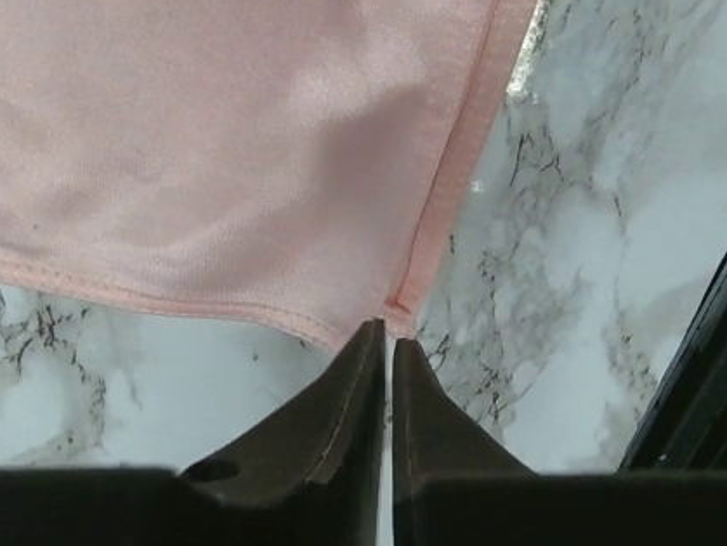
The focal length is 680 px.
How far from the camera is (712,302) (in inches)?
7.49

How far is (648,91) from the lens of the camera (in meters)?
0.153

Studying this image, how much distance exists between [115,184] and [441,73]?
8.4 cm

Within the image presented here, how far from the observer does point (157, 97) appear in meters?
0.157

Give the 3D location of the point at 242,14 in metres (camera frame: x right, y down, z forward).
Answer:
(-0.026, -0.055, 0.146)

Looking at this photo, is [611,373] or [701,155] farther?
[611,373]

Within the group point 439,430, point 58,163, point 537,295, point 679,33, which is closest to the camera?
point 439,430

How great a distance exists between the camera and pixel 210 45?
0.493 ft

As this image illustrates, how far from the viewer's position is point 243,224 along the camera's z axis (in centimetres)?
17.5

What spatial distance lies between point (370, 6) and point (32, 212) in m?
0.098

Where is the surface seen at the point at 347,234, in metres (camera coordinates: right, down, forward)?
(-0.004, -0.010, 0.177)

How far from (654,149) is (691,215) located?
0.023m

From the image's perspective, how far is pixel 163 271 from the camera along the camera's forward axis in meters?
0.183

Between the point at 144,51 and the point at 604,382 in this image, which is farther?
the point at 604,382

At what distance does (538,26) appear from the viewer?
14.6cm

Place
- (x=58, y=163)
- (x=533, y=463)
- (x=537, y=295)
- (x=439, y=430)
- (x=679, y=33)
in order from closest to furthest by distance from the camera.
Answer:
(x=439, y=430) < (x=679, y=33) < (x=58, y=163) < (x=537, y=295) < (x=533, y=463)

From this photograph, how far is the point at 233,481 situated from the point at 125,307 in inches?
4.96

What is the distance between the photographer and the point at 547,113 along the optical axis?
15.7cm

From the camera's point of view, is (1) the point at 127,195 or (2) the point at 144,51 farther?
(1) the point at 127,195

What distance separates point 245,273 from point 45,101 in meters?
0.062

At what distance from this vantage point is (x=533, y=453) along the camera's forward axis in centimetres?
22.5

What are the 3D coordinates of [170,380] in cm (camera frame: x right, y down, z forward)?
(-5.7, 3.2, 20.7)

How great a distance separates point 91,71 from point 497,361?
5.19 inches
